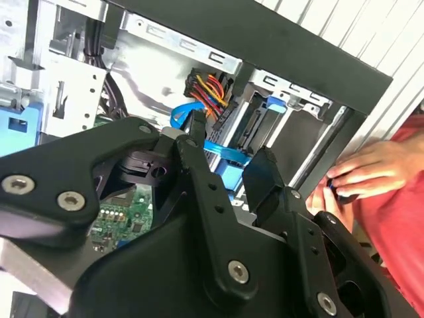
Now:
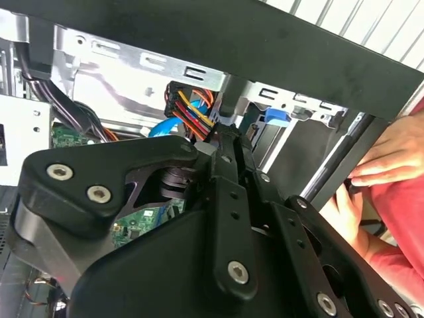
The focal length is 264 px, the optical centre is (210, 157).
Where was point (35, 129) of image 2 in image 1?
[91, 90]
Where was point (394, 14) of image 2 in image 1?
[377, 44]
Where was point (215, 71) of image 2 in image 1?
[232, 58]
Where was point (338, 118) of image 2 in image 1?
[325, 109]
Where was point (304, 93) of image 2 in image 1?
[297, 83]
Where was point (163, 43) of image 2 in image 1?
[197, 31]
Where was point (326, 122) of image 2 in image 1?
[315, 114]
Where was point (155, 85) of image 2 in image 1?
[172, 86]
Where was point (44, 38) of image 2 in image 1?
[115, 19]
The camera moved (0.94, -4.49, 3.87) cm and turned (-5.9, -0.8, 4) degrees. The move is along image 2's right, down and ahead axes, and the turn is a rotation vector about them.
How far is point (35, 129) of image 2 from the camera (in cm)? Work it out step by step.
In image 1: (91, 90)
Lens distortion: small
Corrected for the turn = (91, 90) rotated by (5.9, 0.8, -4) degrees = (86, 69)
Parallax in y = 69 - 129 = -60 px
Pixels from centre = 69 - 157 = -88 px
Depth = (focal length * move down - pixels from centre * move ahead) / parallax = (264 * (-4.49) - (-88) * 3.87) / (-60) = (-1185.36 - (-340.56)) / (-60) = -844.8 / (-60) = 14.1 cm
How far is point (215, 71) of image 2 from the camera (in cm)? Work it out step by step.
In image 1: (232, 58)
Lens distortion: small
Corrected for the turn = (232, 58) rotated by (5.9, 0.8, -4) degrees = (229, 24)
Parallax in y = 24 - 71 = -47 px
Pixels from centre = 24 - 157 = -133 px
Depth = (focal length * move down - pixels from centre * move ahead) / parallax = (264 * (-4.49) - (-133) * 3.87) / (-47) = (-1185.36 - (-514.71)) / (-47) = -670.65 / (-47) = 14.3 cm
